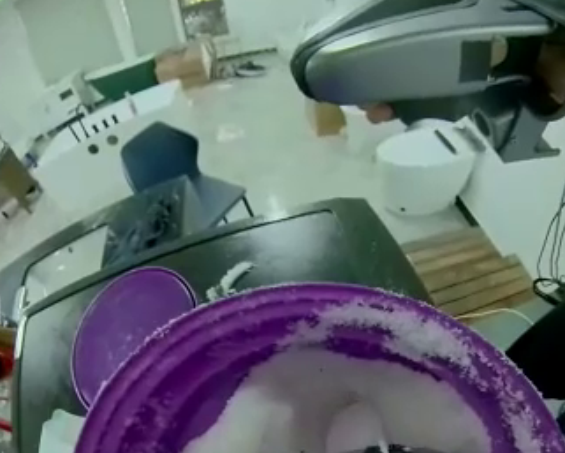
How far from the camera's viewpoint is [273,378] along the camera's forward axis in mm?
118

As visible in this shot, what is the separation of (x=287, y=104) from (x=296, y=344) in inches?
137.89

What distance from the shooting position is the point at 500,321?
996 millimetres

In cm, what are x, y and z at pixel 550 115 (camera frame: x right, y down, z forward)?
(13.3, -7.6, 10.2)

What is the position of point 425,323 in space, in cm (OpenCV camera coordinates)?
(4.6, 3.0, 7.4)

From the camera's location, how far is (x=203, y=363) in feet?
0.33

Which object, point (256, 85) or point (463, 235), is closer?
point (463, 235)

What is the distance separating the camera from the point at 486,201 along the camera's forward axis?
1.48 m

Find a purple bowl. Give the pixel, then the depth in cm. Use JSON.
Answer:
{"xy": [247, 349], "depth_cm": 10.8}

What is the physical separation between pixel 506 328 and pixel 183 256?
1454 millimetres

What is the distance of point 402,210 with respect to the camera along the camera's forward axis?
178.4 centimetres

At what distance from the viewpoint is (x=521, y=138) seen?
12.7cm

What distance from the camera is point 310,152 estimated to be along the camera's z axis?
8.274 ft

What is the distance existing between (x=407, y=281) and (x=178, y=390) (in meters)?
0.24

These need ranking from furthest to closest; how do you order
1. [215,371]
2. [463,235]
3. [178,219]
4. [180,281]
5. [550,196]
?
[463,235], [550,196], [178,219], [180,281], [215,371]

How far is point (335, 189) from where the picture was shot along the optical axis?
2.12 meters

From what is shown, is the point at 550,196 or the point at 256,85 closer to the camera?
the point at 550,196

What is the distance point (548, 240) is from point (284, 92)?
3.38 meters
